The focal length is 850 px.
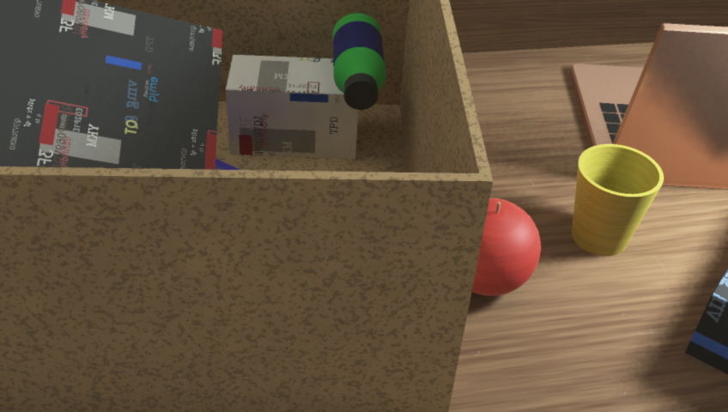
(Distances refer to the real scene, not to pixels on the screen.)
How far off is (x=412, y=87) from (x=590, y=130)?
208 mm

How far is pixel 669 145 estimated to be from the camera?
788 mm

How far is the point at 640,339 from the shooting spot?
684 mm

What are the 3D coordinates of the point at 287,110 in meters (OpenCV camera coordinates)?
(-0.072, -0.089, 0.798)

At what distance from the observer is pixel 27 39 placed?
0.579m

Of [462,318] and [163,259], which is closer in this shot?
[163,259]

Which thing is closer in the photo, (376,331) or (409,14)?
(376,331)

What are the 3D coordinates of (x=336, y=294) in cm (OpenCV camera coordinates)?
(-1.7, 5.5, 53.0)

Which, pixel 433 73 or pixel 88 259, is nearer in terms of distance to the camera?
pixel 88 259

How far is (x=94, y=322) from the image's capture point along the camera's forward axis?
538 millimetres

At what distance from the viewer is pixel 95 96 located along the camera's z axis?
58.0 centimetres

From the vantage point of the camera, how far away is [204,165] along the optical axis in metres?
0.589

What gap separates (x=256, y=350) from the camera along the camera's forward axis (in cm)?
56.2

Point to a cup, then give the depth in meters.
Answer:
(607, 209), 0.713 meters

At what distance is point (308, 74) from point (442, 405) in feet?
1.148

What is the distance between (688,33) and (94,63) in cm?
45.8

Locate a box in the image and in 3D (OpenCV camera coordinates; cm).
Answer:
(288,109), at (-7.1, -9.0, 79.8)

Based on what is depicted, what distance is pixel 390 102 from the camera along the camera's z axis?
91.1 cm

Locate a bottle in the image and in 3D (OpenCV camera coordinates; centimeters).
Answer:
[358,60], at (-0.5, -12.8, 74.9)

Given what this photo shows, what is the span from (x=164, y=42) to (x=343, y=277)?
0.234 metres
